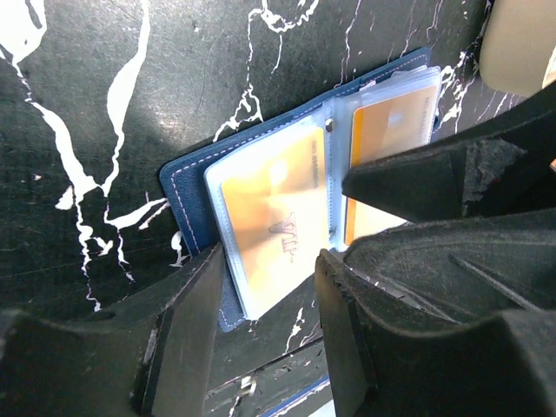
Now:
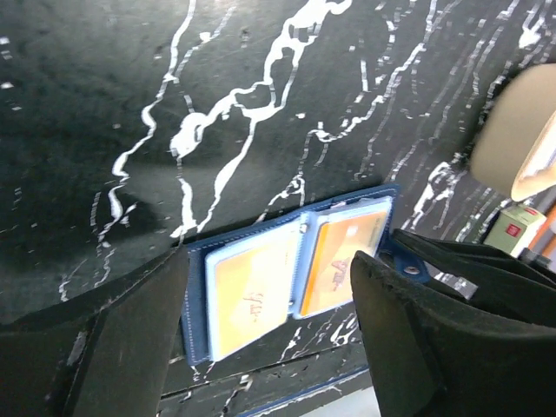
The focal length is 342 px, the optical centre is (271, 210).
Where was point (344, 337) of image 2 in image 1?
hidden
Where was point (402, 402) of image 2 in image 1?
on the gripper
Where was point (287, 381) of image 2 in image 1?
[300, 373]
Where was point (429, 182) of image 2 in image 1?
hidden
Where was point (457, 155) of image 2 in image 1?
[463, 55]
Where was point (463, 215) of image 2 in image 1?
hidden
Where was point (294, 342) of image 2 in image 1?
[298, 327]
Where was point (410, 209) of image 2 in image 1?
hidden
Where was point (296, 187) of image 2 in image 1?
[250, 110]
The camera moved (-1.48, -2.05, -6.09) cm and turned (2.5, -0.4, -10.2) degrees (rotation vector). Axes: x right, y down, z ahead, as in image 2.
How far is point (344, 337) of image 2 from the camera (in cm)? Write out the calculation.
Match in image 1: hidden, so can't triangulate
Estimated depth: about 35.9 cm
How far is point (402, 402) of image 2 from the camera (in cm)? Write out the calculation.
Match in image 1: it moves with the camera, so can't triangulate
Estimated depth: about 9.0 cm
